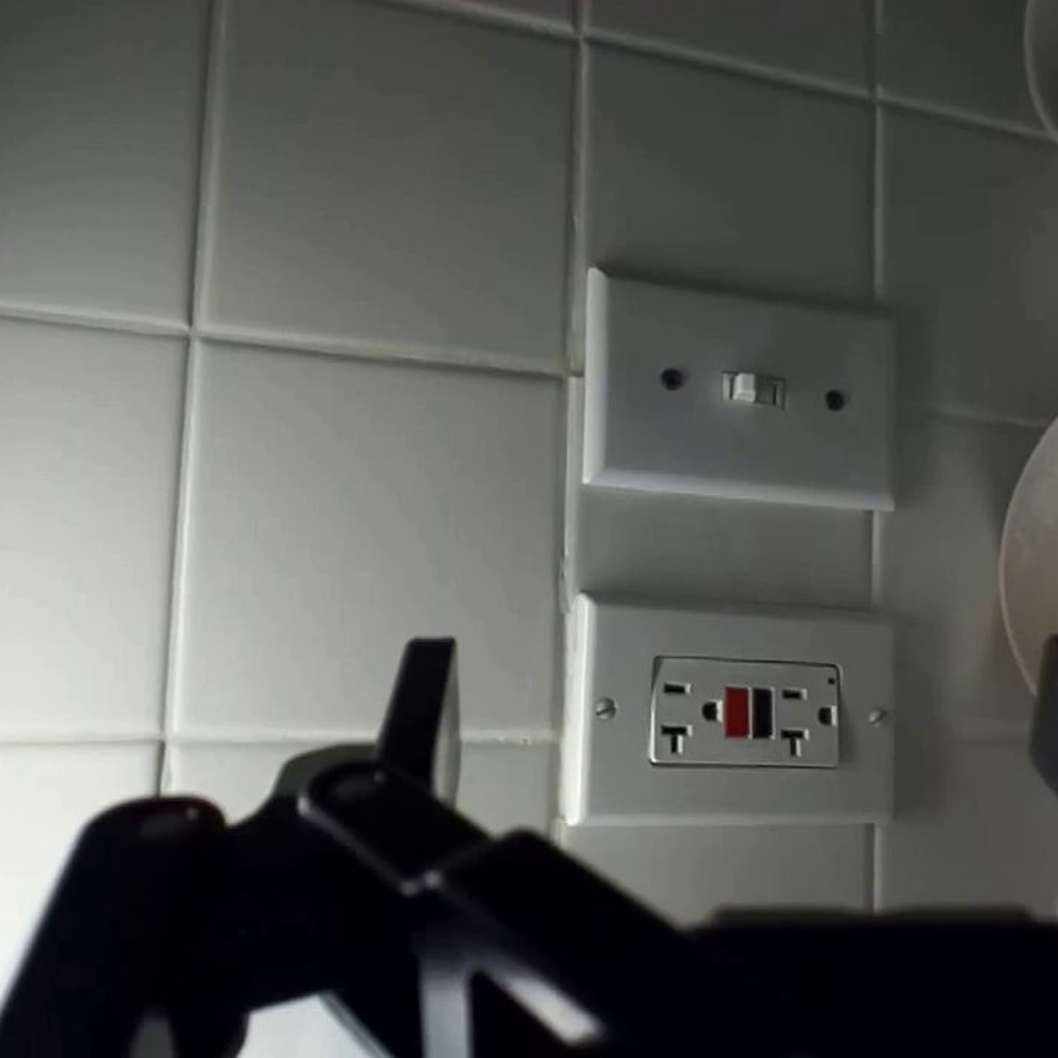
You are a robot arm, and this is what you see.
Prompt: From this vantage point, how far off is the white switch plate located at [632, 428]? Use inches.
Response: approx. 13.2 inches

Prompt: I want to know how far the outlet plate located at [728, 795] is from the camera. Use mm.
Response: approx. 337 millimetres

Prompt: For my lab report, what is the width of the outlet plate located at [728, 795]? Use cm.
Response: approx. 6.6 centimetres

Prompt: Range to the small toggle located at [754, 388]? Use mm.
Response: approx. 352 millimetres

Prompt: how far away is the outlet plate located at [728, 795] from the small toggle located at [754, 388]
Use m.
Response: approx. 0.131 metres

